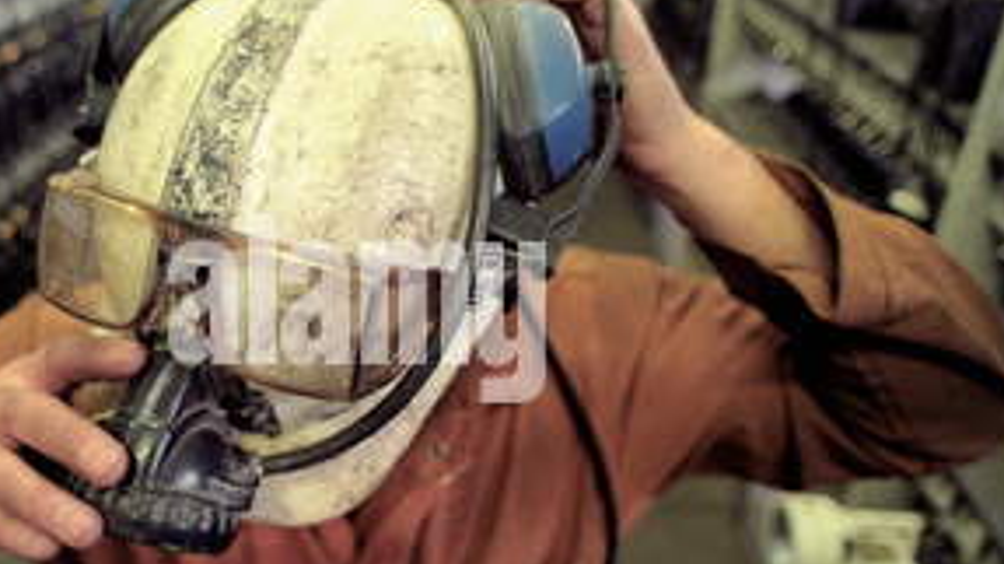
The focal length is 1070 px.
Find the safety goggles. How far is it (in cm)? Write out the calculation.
Position in the image: (239, 292)
Edges: (40, 243), (435, 338)
Apparent span = √((435 - 40)² + (338 - 243)²) = 406 px
True span ≈ 17.3 cm
Depth = focal length · true span / apparent span = 1070 · 17.3 / 406 = 45.6 cm
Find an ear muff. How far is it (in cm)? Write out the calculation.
Position in the image: (540, 117)
Edges: (526, 1), (550, 274)
Apparent span = √((550 - 526)² + (274 - 1)²) = 274 px
True span ≈ 11.8 cm
Depth = focal length · true span / apparent span = 1070 · 11.8 / 274 = 46.1 cm
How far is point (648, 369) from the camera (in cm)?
63.5
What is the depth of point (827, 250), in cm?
56.7
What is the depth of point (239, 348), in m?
0.46
